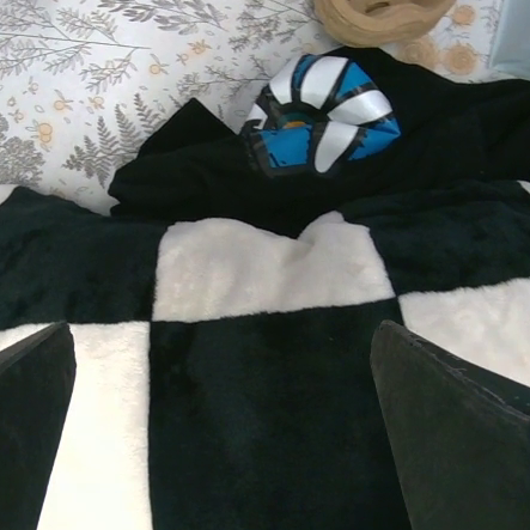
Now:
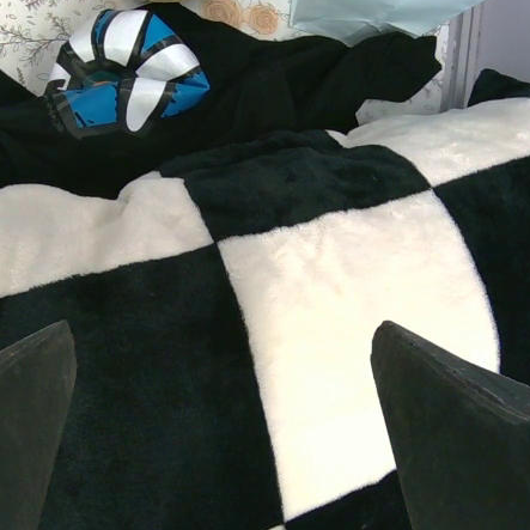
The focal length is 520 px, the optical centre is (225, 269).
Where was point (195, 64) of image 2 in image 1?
[388, 110]
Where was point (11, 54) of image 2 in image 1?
[215, 92]
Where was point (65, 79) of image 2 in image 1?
[261, 119]
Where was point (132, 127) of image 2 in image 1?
[320, 169]
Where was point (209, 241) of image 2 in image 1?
[391, 294]
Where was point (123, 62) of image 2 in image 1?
[318, 106]
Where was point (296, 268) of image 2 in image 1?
[477, 332]
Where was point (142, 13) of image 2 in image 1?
[342, 61]
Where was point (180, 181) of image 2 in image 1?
[365, 229]
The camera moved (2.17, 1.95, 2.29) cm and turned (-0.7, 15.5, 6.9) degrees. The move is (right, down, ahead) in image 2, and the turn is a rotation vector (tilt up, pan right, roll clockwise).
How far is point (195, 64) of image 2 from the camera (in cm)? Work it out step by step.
Match in image 1: (388, 110)
Lens distortion: small
Corrected for the turn = (388, 110) rotated by (0.7, -15.5, -6.9) degrees = (223, 100)
Parallax in y = 100 - 64 = 36 px
Pixels from centre = 100 - 269 = -169 px
Depth = (focal length * move down - pixels from centre * move ahead) / parallax = (520 * 1.95 - (-169) * 2.29) / 36 = (1014 - (-387.01)) / 36 = 1401.01 / 36 = 38.9 cm
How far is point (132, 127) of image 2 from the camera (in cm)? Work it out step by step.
Match in image 1: (320, 169)
Lens distortion: small
Corrected for the turn = (320, 169) rotated by (0.7, -15.5, -6.9) degrees = (166, 161)
Parallax in x = 166 - 132 = 34 px
Pixels from centre = 166 - 225 = -59 px
Depth = (focal length * move right - pixels from centre * move ahead) / parallax = (520 * 2.17 - (-59) * 2.29) / 34 = (1128.4 - (-135.11)) / 34 = 1263.51 / 34 = 37.2 cm
